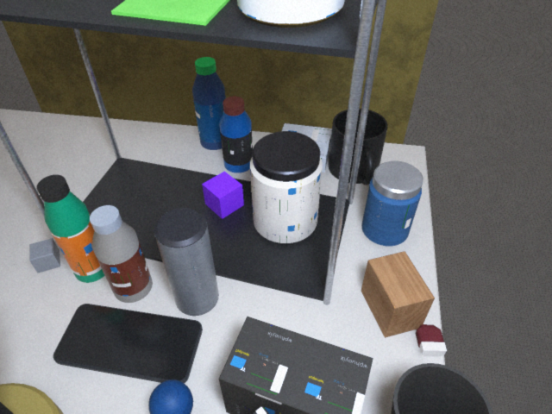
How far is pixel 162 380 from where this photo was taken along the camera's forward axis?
1.518 ft

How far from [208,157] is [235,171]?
0.201 ft

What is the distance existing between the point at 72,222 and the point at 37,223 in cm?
18.4

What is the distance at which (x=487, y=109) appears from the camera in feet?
7.306

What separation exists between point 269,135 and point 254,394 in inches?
11.70

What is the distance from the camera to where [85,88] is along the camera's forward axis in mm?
1099

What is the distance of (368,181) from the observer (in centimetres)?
62.9

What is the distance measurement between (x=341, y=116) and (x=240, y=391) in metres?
0.424

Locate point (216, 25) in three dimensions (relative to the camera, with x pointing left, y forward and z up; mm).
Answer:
(46, 345, 140)

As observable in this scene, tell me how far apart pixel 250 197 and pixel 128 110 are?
0.626 metres

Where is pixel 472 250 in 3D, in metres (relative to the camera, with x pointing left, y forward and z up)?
(-0.686, 1.625, -0.153)

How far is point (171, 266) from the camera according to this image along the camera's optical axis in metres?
0.456

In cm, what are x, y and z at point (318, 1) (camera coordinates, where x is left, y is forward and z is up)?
(-3.0, 32.7, 14.8)

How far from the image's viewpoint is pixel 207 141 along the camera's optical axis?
0.727 metres

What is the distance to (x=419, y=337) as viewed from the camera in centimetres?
49.1

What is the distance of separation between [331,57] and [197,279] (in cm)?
64.0

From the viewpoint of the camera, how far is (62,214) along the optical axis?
1.559 feet

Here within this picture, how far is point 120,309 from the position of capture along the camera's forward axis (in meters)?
0.520
